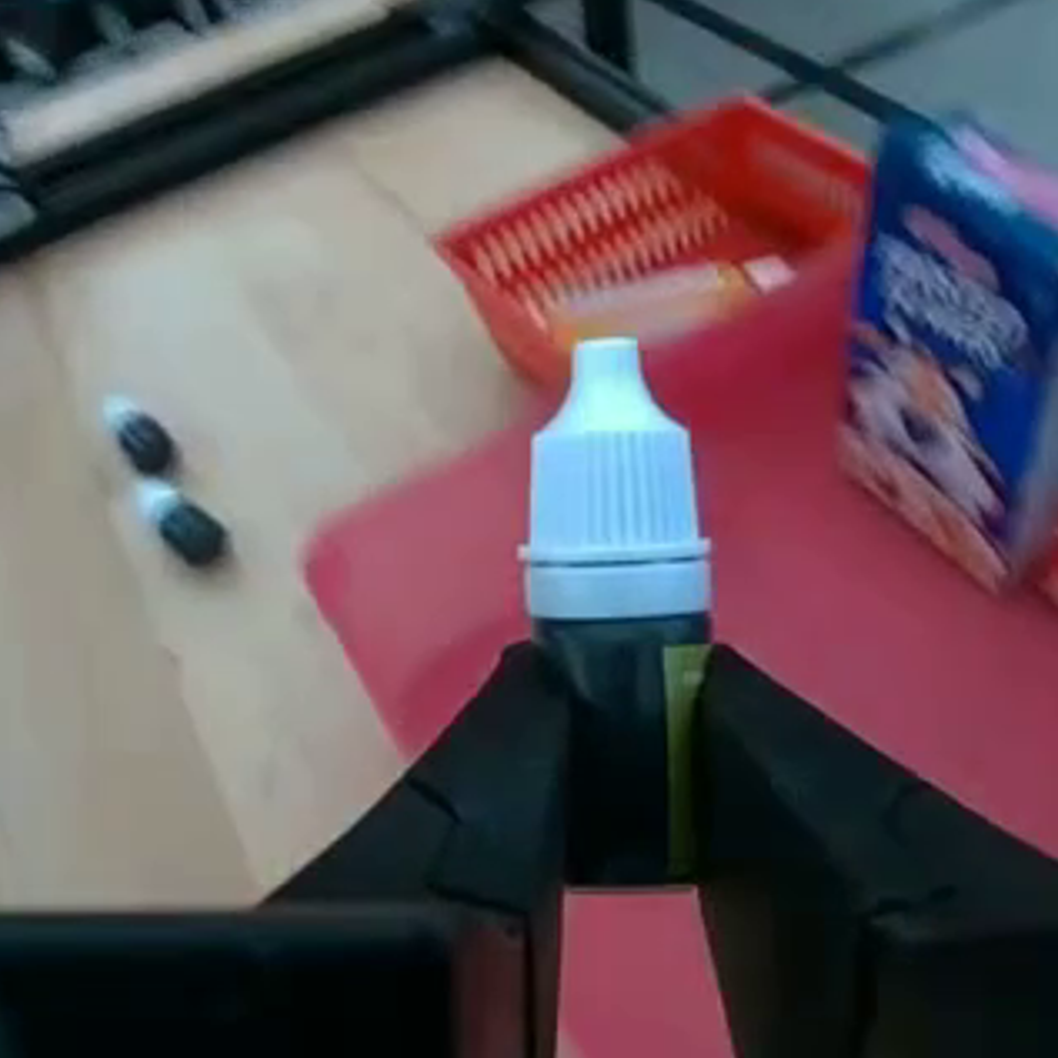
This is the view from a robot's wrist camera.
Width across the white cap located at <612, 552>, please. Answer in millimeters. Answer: About 14 millimeters.
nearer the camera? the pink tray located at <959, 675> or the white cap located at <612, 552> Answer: The white cap.
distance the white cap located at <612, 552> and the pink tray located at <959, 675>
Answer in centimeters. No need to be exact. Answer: About 26 centimeters.
